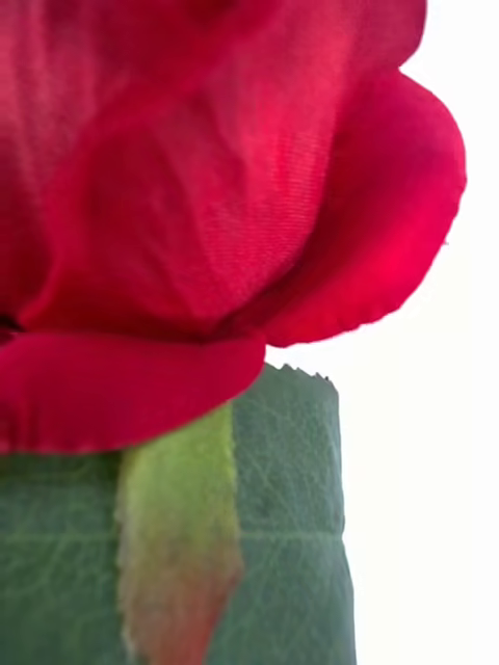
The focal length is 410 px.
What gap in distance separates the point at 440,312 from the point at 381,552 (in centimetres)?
16.0

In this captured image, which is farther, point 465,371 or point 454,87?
point 465,371

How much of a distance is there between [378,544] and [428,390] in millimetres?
110

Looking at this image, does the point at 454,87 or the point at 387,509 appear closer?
the point at 454,87

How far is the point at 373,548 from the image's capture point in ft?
0.863

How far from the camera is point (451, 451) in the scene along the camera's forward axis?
23.9 centimetres

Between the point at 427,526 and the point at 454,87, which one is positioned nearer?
the point at 454,87

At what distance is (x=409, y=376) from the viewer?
232 mm

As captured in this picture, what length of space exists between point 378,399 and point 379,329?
42mm

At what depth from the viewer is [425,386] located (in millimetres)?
232

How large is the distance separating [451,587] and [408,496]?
7.4 centimetres

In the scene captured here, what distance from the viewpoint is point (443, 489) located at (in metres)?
0.245

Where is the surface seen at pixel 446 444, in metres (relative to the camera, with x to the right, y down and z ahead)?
(0.119, 0.065, 0.238)

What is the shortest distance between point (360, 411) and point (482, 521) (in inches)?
4.07

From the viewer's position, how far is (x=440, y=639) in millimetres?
273

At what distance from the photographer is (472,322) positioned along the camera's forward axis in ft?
0.722

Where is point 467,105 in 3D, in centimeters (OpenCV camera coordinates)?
(10.8, -11.1, 19.6)

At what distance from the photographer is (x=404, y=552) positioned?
0.261 meters

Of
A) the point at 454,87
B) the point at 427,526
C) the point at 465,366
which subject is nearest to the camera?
the point at 454,87

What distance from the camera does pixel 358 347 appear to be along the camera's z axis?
23.1cm

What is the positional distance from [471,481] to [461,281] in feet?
0.397

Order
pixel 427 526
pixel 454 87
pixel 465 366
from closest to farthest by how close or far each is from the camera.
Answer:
pixel 454 87
pixel 465 366
pixel 427 526

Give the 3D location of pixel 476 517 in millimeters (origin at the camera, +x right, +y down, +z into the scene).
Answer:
(141, 112, 245)
